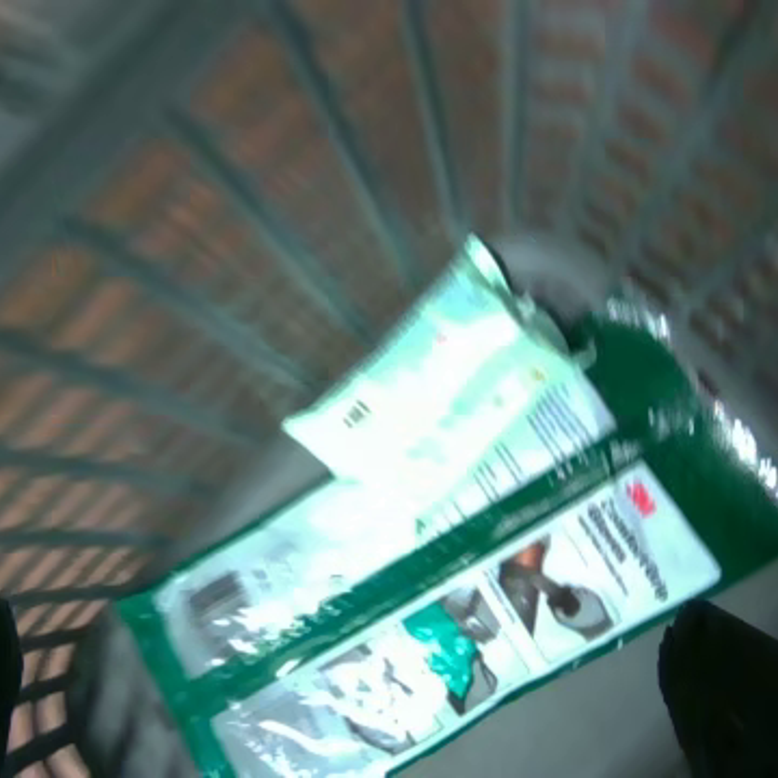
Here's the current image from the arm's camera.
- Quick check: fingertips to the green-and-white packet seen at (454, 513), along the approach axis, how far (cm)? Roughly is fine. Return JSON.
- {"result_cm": 20}
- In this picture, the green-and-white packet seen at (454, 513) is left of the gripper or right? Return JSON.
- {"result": "right"}
